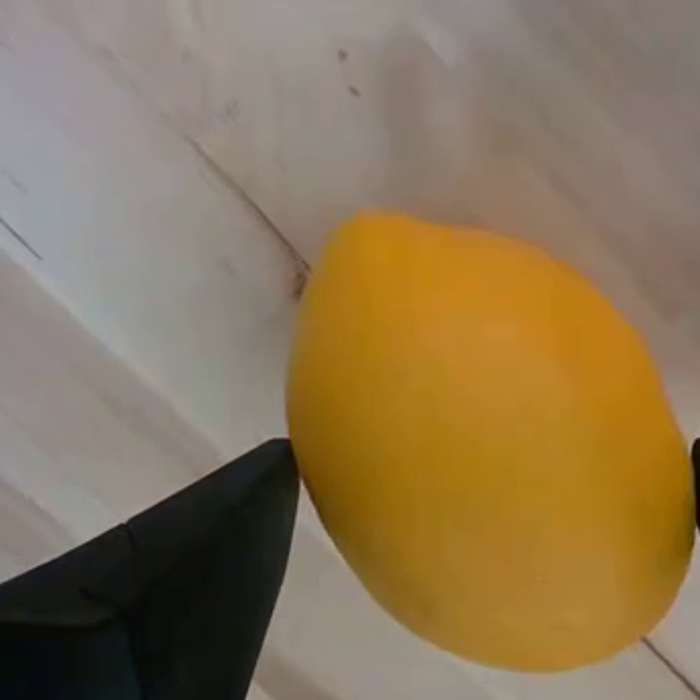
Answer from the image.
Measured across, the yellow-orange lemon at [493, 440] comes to 63 mm.
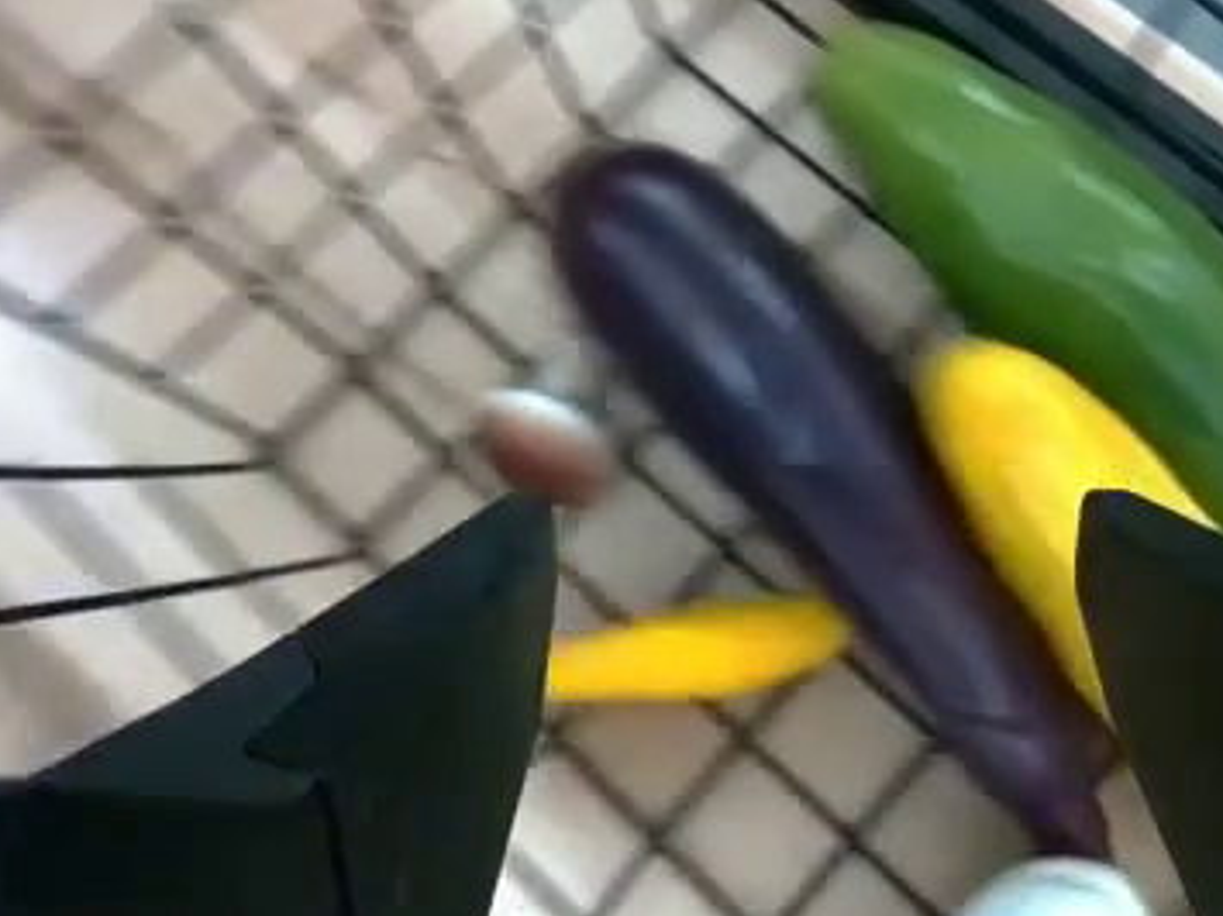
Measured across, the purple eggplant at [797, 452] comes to 32 mm.
